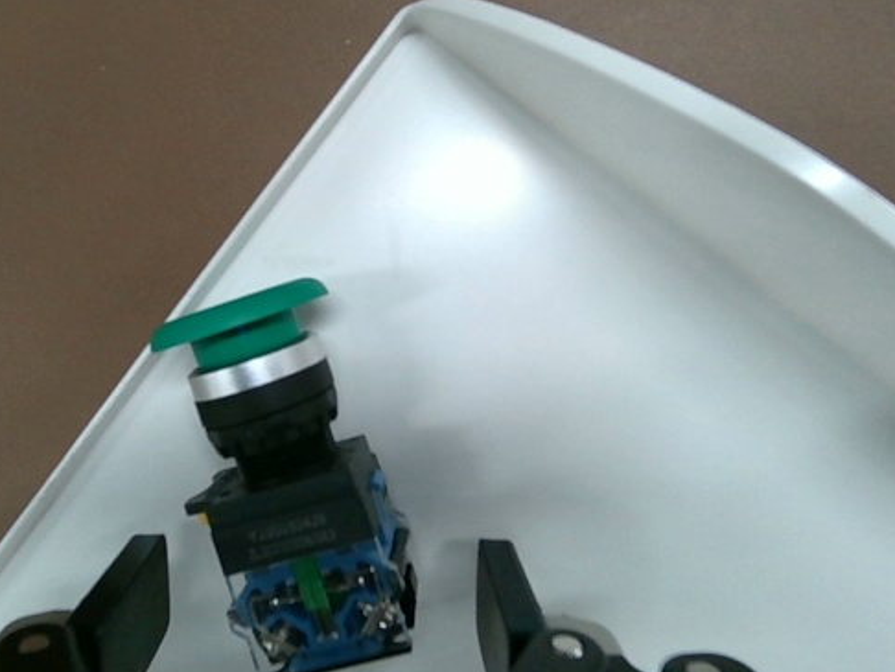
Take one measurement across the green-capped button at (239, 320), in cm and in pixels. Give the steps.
Actual size ≈ 1.2 cm
Edges: (233, 300), (252, 358)
Size in the image = √((252 - 233)² + (358 - 300)²) = 61 px
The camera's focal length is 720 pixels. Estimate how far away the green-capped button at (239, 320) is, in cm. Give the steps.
Depth = focal length · actual size / size in the image = 720 · 1.2 / 61 = 14.2 cm
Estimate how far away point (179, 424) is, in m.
0.197
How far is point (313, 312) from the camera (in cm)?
18.2
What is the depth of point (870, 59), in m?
0.228
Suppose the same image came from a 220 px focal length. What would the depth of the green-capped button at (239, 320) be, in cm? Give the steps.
Depth = focal length · actual size / size in the image = 220 · 1.2 / 61 = 4.3 cm
